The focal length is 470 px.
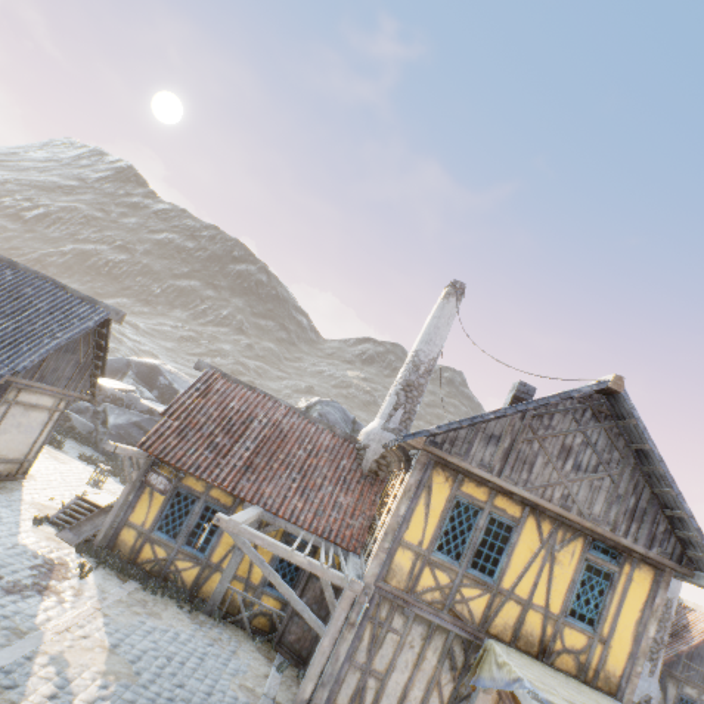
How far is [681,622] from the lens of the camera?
2009 centimetres

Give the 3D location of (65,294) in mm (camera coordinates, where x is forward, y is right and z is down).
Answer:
(15270, -8948, -1710)

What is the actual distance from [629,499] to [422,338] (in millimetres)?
7913

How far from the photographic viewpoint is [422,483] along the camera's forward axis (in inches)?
390

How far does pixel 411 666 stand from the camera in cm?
913

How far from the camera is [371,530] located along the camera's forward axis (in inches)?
478

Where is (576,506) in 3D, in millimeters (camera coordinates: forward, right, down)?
(9611, 4737, 3308)

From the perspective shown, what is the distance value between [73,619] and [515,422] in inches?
381

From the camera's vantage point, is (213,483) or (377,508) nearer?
(213,483)

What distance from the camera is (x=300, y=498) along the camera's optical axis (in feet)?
42.6

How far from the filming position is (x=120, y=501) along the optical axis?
12.6 metres

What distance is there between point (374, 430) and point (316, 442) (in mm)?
1844

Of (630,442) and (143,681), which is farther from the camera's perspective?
(630,442)

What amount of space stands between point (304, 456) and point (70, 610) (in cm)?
670

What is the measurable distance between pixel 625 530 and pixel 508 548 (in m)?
2.45

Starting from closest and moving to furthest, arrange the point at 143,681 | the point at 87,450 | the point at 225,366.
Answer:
the point at 143,681
the point at 87,450
the point at 225,366

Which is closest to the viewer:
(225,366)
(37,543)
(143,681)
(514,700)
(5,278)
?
(143,681)

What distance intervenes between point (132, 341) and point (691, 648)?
65.0m

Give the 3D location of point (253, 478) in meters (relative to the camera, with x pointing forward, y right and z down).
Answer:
(13.02, -2.71, 3.59)

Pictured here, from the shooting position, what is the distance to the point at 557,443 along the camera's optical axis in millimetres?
9915

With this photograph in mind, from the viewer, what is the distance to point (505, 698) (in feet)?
29.2

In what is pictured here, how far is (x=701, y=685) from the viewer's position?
1812 cm

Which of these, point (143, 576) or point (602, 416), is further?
point (143, 576)
